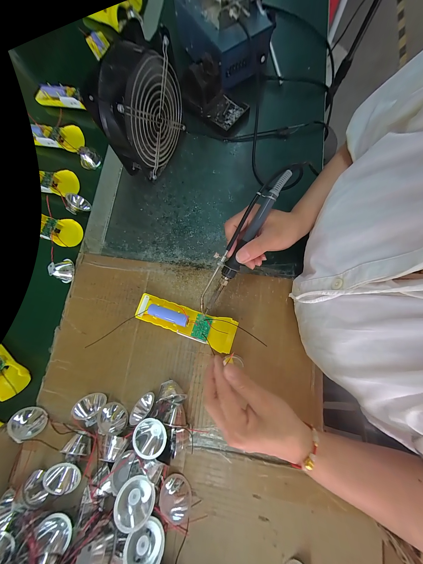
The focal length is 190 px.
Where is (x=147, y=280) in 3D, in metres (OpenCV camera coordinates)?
(-0.111, -0.003, 0.326)

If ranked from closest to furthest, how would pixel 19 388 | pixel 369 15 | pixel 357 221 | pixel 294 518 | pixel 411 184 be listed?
pixel 411 184 < pixel 357 221 < pixel 294 518 < pixel 19 388 < pixel 369 15

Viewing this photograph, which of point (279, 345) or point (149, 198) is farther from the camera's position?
point (149, 198)

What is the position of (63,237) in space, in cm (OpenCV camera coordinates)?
(-25.6, -7.7, 32.8)

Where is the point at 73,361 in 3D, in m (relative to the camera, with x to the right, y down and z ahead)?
(-0.220, 0.126, 0.302)

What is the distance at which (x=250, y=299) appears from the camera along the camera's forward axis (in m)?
0.315

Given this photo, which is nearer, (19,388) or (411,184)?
(411,184)

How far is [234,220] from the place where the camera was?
24.1cm

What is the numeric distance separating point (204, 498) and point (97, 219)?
0.461 meters

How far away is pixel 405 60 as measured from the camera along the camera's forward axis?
0.853 m

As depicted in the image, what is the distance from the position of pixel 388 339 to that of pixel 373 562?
272 millimetres

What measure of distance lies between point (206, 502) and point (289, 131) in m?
0.607

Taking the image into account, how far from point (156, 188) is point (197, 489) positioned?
47.6 cm

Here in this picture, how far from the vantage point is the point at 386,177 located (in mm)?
177

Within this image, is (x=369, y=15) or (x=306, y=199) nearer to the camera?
(x=306, y=199)

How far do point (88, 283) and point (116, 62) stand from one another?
292mm

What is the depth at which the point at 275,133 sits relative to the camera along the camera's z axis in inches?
14.07

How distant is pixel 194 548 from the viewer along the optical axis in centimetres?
24.2

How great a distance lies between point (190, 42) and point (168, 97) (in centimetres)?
13.1

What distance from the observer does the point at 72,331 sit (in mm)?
311

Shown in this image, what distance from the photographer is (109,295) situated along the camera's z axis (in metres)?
0.320

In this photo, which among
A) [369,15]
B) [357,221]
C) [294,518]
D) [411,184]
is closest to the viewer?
[411,184]

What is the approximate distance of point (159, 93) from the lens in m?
0.261
